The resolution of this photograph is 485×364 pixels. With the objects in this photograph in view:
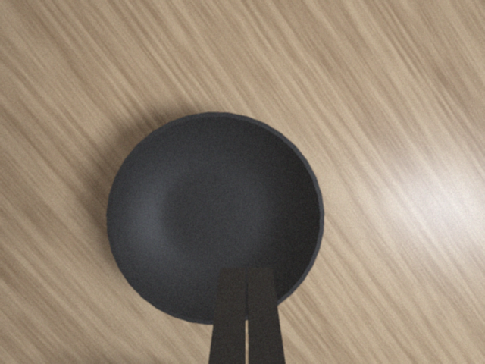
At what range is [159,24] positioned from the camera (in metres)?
0.203

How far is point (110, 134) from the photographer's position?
20.9 cm

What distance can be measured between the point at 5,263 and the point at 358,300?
10.66 inches

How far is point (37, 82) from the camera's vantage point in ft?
0.664

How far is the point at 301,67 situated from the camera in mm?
212

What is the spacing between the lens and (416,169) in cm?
22.5

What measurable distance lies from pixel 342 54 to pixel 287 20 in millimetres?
46

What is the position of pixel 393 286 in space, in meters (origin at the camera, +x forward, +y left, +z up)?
(0.234, -0.122, -0.084)

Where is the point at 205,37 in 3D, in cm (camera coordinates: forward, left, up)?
(20.6, 2.6, 10.2)

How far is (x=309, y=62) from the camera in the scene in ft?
0.694

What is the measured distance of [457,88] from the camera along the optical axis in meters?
0.220

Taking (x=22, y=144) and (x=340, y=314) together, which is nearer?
(x=22, y=144)

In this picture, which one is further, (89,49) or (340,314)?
(340,314)

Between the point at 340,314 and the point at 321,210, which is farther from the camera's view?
the point at 340,314

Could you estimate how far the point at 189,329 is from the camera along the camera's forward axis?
0.228m

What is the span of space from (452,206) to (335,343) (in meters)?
0.144
